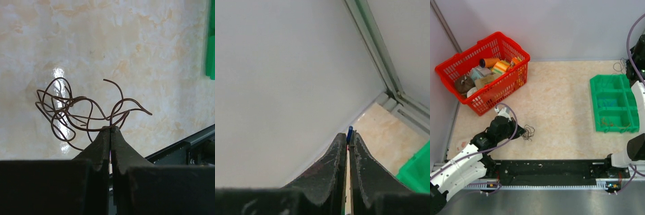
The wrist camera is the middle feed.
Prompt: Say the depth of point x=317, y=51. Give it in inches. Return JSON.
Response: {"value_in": 20.1}

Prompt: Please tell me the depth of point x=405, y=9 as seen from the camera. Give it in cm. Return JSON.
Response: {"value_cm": 39.7}

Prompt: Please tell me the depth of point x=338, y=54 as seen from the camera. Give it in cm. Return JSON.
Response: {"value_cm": 54.0}

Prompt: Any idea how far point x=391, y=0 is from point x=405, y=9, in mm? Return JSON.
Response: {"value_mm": 31}

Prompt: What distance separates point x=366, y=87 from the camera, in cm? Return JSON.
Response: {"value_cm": 63.5}

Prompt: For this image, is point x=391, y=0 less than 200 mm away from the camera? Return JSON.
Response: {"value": false}

